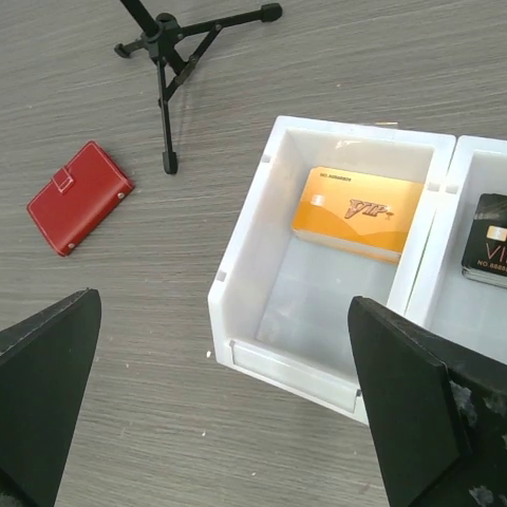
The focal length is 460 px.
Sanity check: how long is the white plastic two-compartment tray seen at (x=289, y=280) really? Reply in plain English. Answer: The true length of the white plastic two-compartment tray seen at (x=289, y=280), not its pixel size, is 7.2 inches.
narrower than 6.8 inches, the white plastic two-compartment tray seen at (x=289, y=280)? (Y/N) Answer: Y
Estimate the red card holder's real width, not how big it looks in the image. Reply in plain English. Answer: The width of the red card holder is 4.1 inches.
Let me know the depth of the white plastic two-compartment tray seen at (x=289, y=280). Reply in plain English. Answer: Measured from the camera, the white plastic two-compartment tray seen at (x=289, y=280) is 14.5 inches away.
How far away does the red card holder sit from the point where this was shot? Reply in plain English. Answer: Judging by eye, the red card holder is 18.3 inches from the camera.
